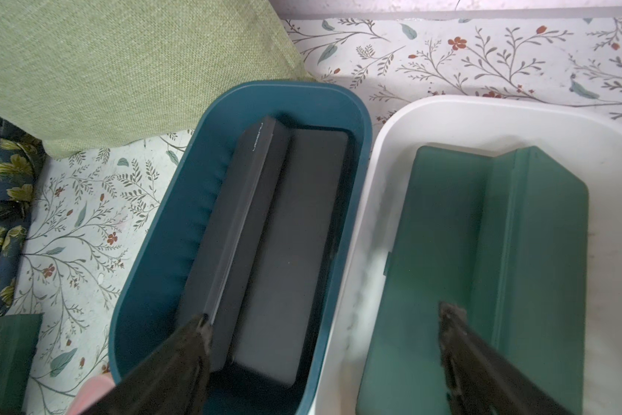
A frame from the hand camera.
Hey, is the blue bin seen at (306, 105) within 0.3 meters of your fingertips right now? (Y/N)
Y
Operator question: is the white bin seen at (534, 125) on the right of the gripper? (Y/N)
Y
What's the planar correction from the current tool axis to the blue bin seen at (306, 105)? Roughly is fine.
It's 0.02 meters to the left and 0.05 meters up in the gripper's frame.
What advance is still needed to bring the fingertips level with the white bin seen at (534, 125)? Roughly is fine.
Close to 0.11 meters.
